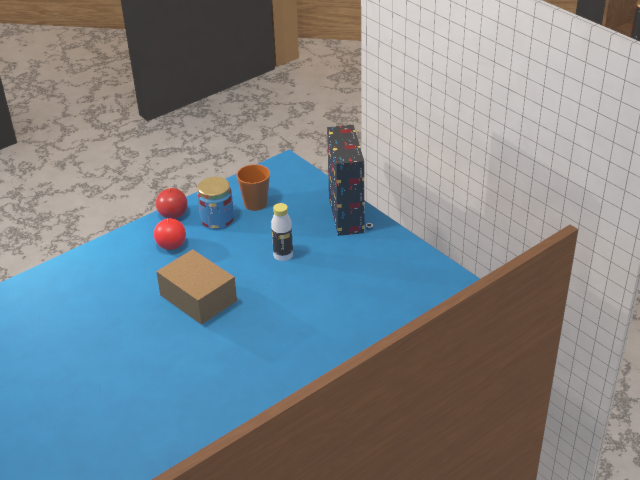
(1) Range to the box at column 346, row 179 in m? Return JSON.
Solution: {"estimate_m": 2.20}
(2) Find the distance between the bottle at column 282, row 233 and the camera. Use m. Return JSON.
Solution: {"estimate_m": 2.18}
(3) Which has the larger depth value, point column 263, row 73 or the cup at column 254, row 186? Return JSON.
Solution: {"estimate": "point column 263, row 73"}
